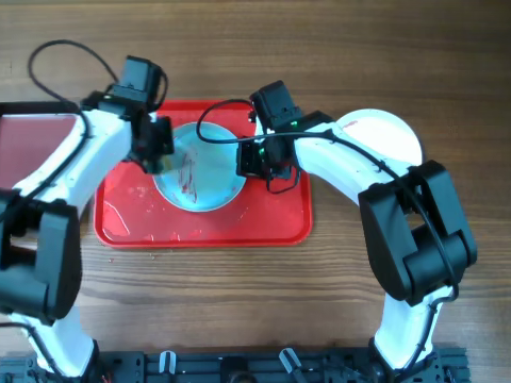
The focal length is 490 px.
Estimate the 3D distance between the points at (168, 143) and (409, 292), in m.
0.450
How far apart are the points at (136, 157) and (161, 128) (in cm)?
6.4
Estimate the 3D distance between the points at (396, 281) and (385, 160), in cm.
13.7
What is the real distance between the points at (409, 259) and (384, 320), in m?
0.178
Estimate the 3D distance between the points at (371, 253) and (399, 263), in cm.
4.6
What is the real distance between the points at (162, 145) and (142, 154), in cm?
3.7
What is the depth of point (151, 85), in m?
0.712
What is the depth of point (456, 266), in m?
0.505
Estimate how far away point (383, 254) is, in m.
0.502
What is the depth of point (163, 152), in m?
0.802
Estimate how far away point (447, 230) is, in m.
0.498
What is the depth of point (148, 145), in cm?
76.3
